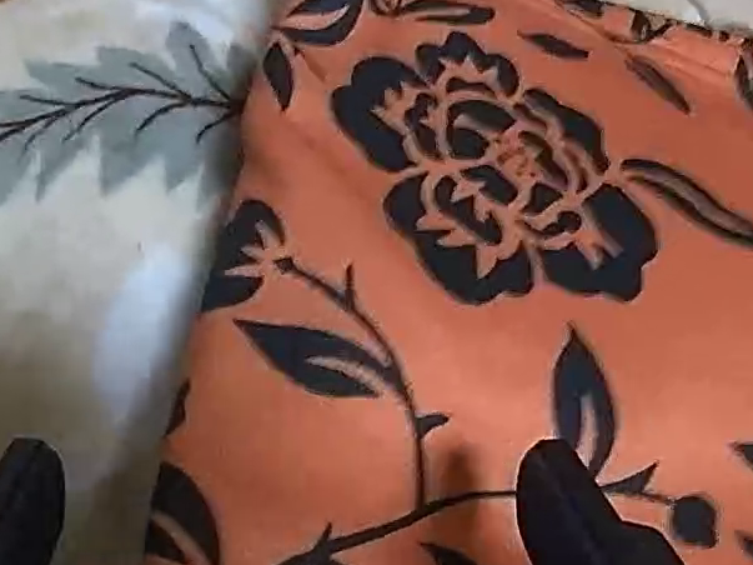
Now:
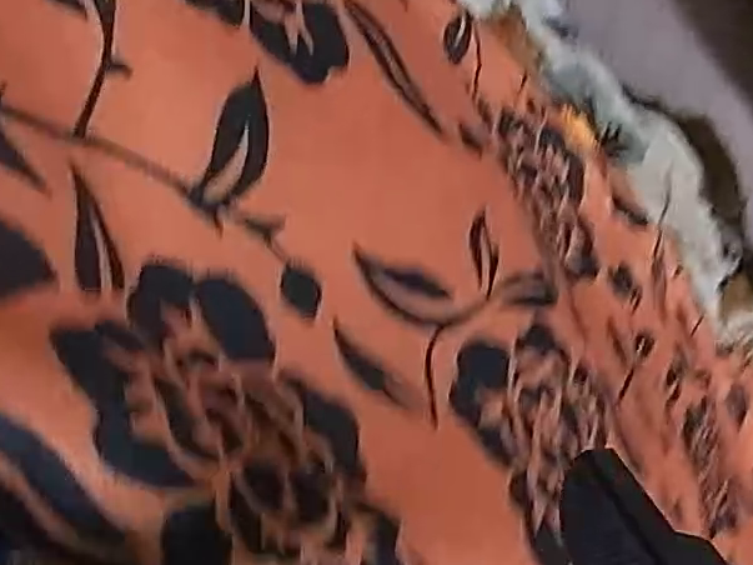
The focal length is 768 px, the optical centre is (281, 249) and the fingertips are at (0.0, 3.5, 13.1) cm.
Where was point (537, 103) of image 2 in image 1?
out of view
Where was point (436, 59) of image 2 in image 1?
[741, 133]
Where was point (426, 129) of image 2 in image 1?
out of view
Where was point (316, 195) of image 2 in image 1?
[678, 415]
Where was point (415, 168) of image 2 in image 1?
out of view
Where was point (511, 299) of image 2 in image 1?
out of view
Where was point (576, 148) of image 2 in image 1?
out of view
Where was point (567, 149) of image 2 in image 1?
out of view
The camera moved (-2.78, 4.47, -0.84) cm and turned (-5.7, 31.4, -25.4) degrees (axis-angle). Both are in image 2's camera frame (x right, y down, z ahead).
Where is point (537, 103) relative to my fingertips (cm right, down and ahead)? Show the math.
Same point in image 1: out of view, so can't triangulate
Depth: about 30.8 cm
Right of the camera: about 10.8 cm
Down from the camera: about -6.2 cm
Offset = (right, down, depth) - fingertips = (10.8, -6.2, 30.8) - (0.0, 3.5, 13.1) = (10.8, -9.7, 17.7) cm
If I closed now, would that point be between the fingertips? no
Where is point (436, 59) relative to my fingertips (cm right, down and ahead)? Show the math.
Same point in image 1: (741, 133)
Lens distortion: too large to triangulate
Depth: about 22.2 cm
Right of the camera: about 4.6 cm
Down from the camera: about -5.7 cm
Offset = (right, down, depth) - fingertips = (4.6, -5.7, 22.2) - (0.0, 3.5, 13.1) = (4.6, -9.2, 9.1) cm
If I closed now, would that point be between the fingertips? no
